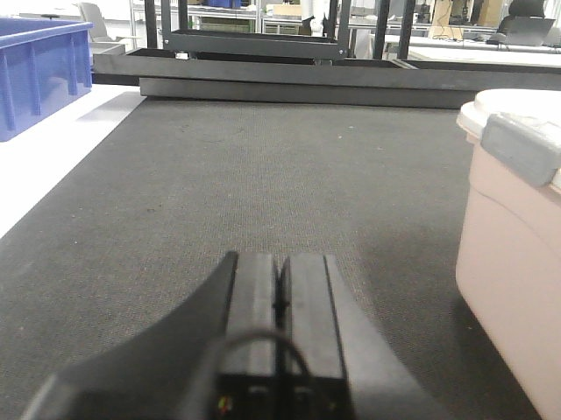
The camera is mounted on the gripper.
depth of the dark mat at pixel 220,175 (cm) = 56.8
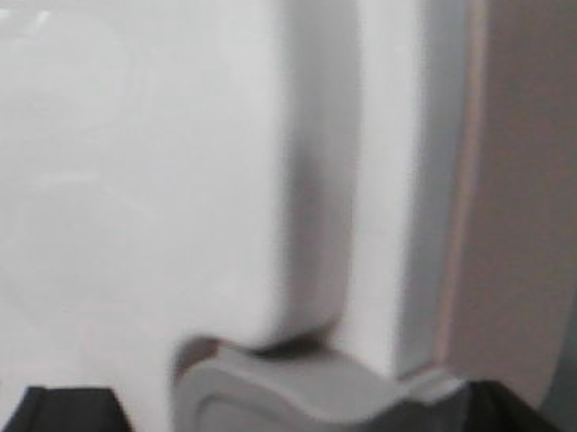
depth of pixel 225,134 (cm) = 8.3
